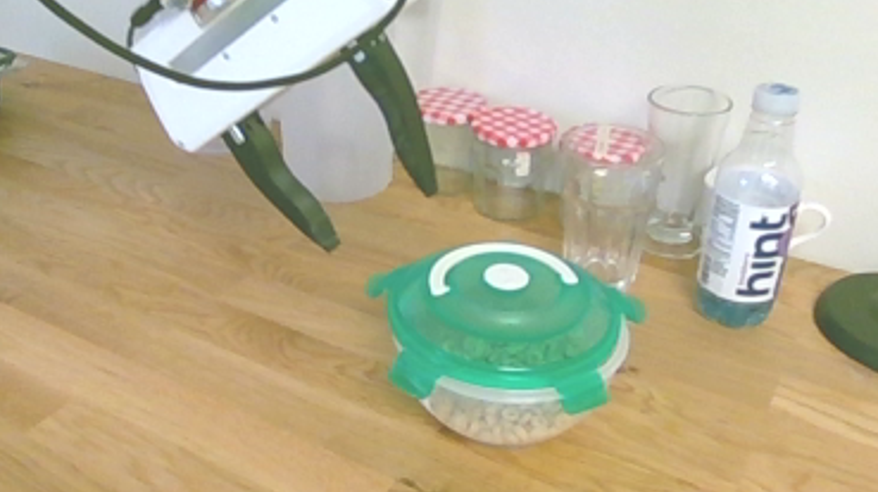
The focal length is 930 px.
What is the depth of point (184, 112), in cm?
59.0
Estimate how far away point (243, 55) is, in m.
0.552
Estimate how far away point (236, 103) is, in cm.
56.9
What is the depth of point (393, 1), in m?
0.500
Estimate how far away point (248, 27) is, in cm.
54.3
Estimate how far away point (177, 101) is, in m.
0.589
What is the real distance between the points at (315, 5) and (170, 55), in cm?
11.7
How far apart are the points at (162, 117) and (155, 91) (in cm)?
1.7
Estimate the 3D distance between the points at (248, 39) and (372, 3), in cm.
8.8
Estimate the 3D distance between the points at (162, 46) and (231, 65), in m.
0.052
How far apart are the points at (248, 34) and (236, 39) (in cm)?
1.0
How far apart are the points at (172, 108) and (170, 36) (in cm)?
4.7
